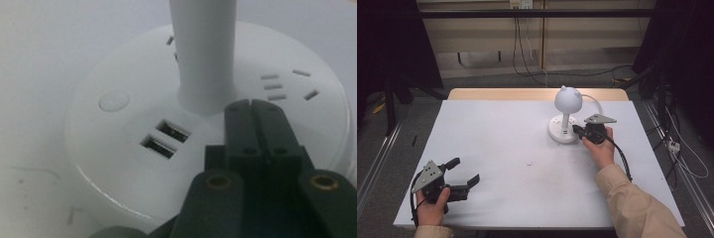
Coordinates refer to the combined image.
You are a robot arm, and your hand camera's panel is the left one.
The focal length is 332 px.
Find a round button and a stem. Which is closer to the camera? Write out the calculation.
Round button: at (113, 101), depth ≈ 13.2 cm
Stem: at (202, 18), depth ≈ 9.9 cm
Comparison: 9.9 < 13.2
Closer to the camera: stem
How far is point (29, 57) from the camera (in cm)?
20.1
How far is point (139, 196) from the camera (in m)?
0.10
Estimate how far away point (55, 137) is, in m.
0.16
